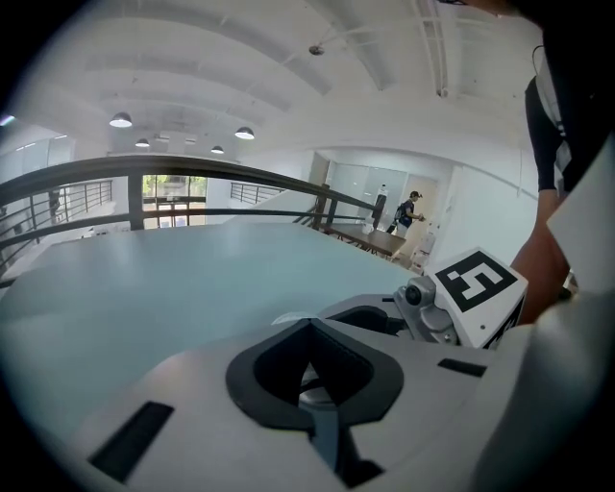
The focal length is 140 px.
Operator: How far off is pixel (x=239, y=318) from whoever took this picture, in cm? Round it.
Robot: Maybe 20 centimeters.
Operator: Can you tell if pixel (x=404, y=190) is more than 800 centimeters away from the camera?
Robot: No.
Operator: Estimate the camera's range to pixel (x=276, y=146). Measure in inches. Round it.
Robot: Roughly 160 inches.
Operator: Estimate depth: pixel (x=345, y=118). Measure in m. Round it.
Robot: 2.64 meters from the camera.
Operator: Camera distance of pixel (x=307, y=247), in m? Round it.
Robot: About 0.58 meters from the camera.
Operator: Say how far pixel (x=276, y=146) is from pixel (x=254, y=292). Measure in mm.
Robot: Around 5094 millimeters, point to point.
